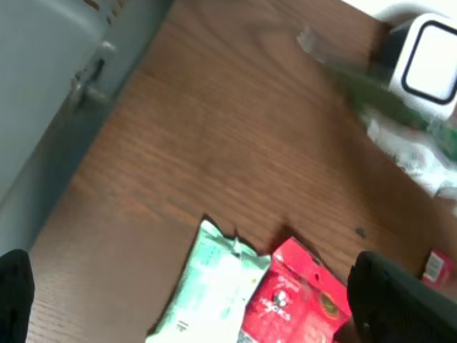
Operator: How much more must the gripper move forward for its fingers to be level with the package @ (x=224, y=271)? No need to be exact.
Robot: 23 cm
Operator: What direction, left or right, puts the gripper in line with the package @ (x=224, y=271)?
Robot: right
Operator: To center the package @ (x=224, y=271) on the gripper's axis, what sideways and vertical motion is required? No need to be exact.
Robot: right 4 cm; down 23 cm
